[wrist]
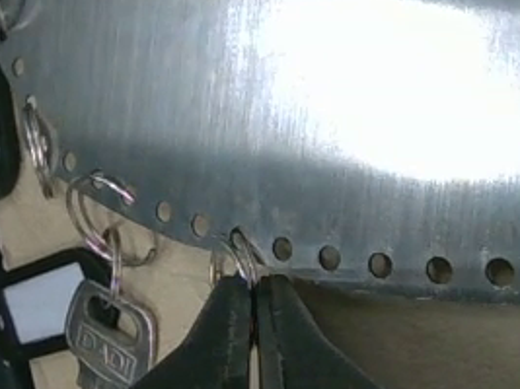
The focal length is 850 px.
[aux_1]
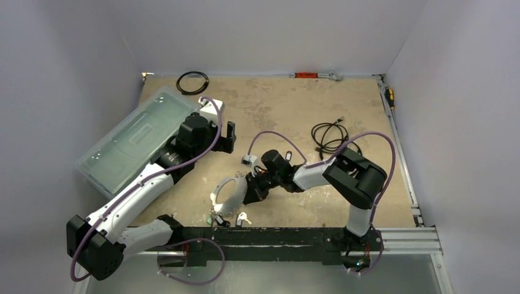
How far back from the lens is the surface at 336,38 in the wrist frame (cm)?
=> 14.0
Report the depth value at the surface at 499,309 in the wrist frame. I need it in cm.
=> 12.7
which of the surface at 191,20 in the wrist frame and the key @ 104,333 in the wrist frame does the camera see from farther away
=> key @ 104,333 in the wrist frame
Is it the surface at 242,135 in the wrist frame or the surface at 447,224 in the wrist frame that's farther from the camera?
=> surface at 242,135 in the wrist frame
